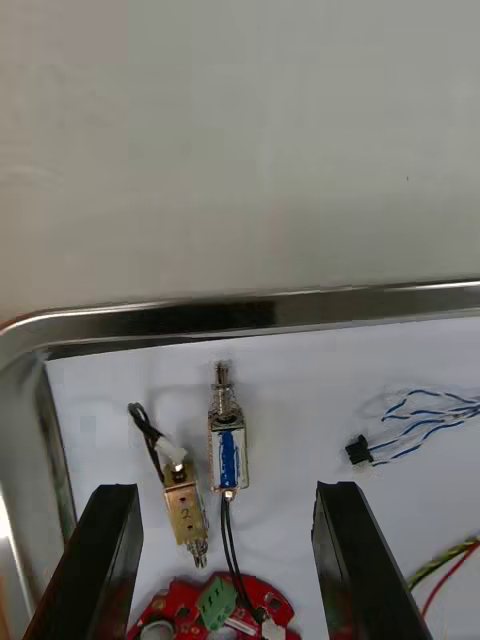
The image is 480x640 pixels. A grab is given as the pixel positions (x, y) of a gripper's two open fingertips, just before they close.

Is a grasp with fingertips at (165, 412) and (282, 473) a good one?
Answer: Yes

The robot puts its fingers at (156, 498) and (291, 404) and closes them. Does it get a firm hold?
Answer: No

